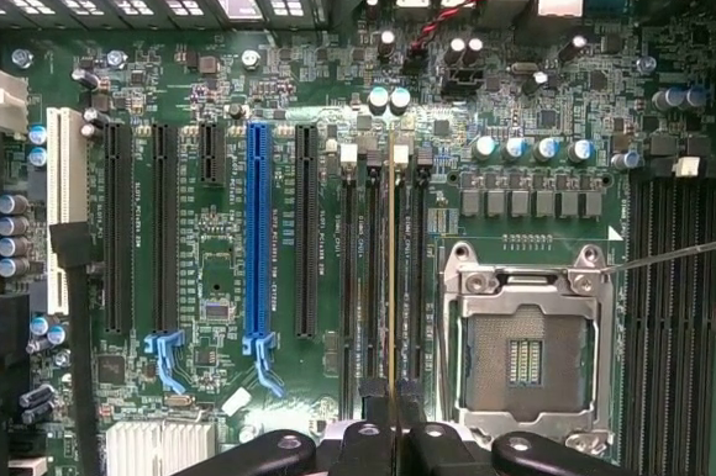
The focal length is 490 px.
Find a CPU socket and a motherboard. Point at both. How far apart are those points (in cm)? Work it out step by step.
CPU socket: pixel (526, 332), depth ≈ 21.0 cm
Motherboard: pixel (321, 216), depth ≈ 21.3 cm
Offset across the image ≈ 10.2 cm
Depth offset = 21.3 − 21.0 = 0.3 cm
Straight-line distance = √(offset across the image² + depth offset²) = √(10.2² + 0.3²) = 10.2 cm
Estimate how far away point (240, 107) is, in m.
0.210
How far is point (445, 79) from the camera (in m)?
0.204
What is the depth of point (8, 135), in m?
0.212
